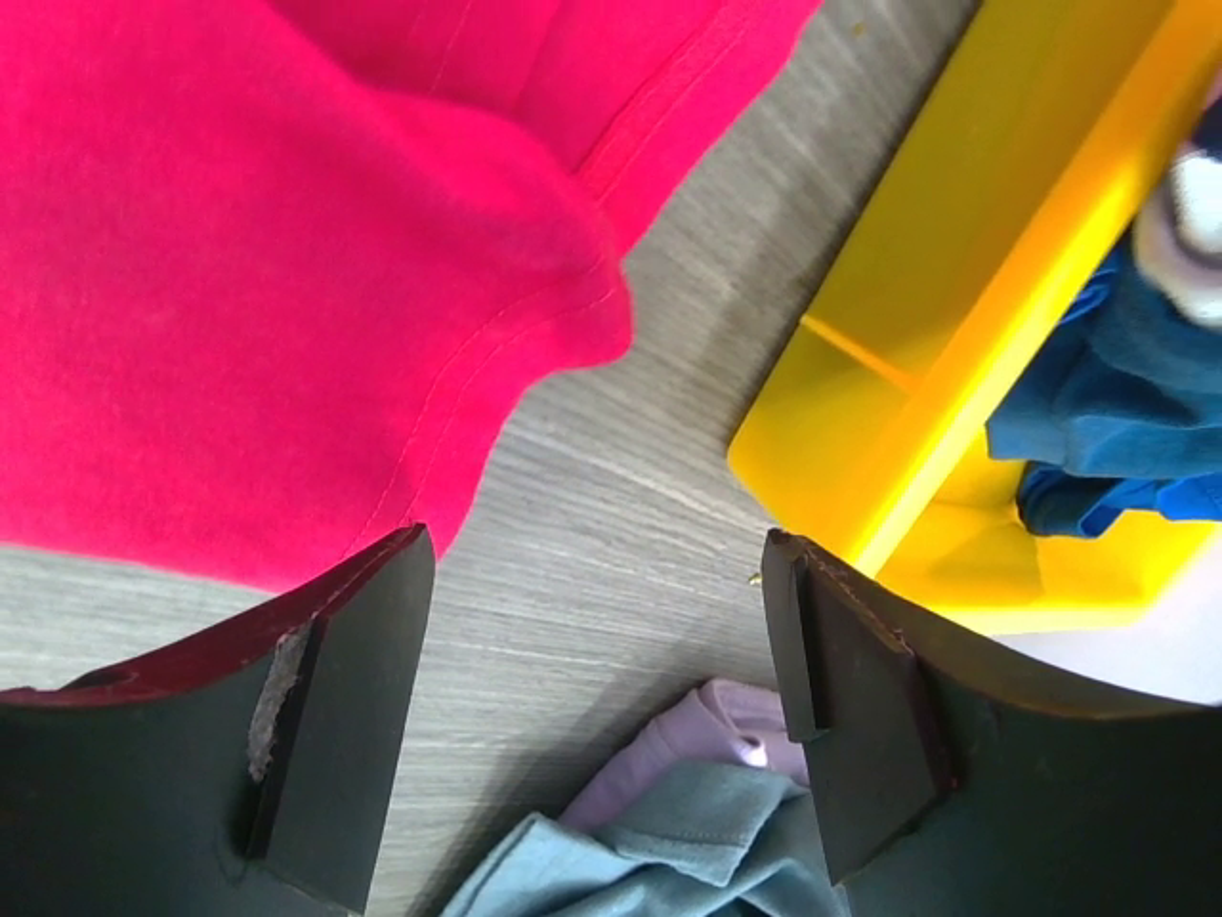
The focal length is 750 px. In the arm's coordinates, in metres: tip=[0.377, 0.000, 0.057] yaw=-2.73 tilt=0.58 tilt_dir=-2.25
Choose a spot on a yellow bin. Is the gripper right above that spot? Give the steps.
Yellow bin: at (1054, 119)
Spot straight below the gripper: (515, 445)
Error right in the image: about 0.104 m
Error up in the image: about 0.070 m
Image right, in the arm's axes = (cos(yaw), sin(yaw)) = (cos(-2.73), sin(-2.73)) = (-0.916, -0.400)
Image up, in the arm's axes = (-sin(yaw), cos(yaw)) = (0.400, -0.916)
Move = error right * image right + error up * image up = 0.104 * (-0.916, -0.400) + 0.070 * (0.400, -0.916) = (-0.067, -0.106) m
Target = tip + move = (0.377, 0.000) + (-0.067, -0.106) = (0.310, -0.106) m
Length of the move = sqrt((-0.067)^2 + (-0.106)^2) = 0.125 m
Lined up (within 0.02 m)? 0.125 >= 0.02, so no
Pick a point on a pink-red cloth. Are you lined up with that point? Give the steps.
Pink-red cloth: at (308, 230)
Spot straight below the gripper: (515, 445)
Error right in the image: about -0.037 m
Error up in the image: about 0.061 m
Image right, in the arm's axes = (cos(yaw), sin(yaw)) = (cos(-2.73), sin(-2.73)) = (-0.916, -0.400)
Image up, in the arm's axes = (-sin(yaw), cos(yaw)) = (0.400, -0.916)
Move = error right * image right + error up * image up = -0.037 * (-0.916, -0.400) + 0.061 * (0.400, -0.916) = (0.058, -0.041) m
Target = tip + move = (0.377, 0.000) + (0.058, -0.041) = (0.435, -0.041) m
Length of the move = sqrt(0.058^2 + (-0.041)^2) = 0.071 m
Lined up (within 0.02 m)? 0.071 >= 0.02, so no
